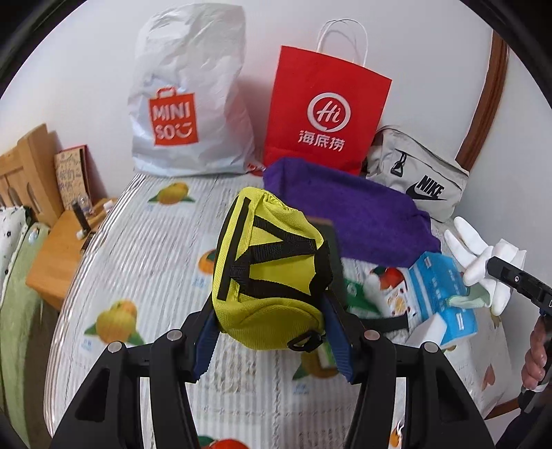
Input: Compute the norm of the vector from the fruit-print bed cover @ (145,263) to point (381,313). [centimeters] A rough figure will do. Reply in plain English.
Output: The real-world distance between the fruit-print bed cover @ (145,263) and point (381,313) is approximately 32 centimetres.
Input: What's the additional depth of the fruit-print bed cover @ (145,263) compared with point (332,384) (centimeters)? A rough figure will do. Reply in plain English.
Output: Relative to the camera, the fruit-print bed cover @ (145,263) is deeper than point (332,384) by 6 centimetres.
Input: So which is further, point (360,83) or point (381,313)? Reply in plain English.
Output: Between point (360,83) and point (381,313), the one lying at greater depth is point (360,83).
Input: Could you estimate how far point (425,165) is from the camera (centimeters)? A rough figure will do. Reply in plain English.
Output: Looking through the camera, point (425,165) is about 40 centimetres away.
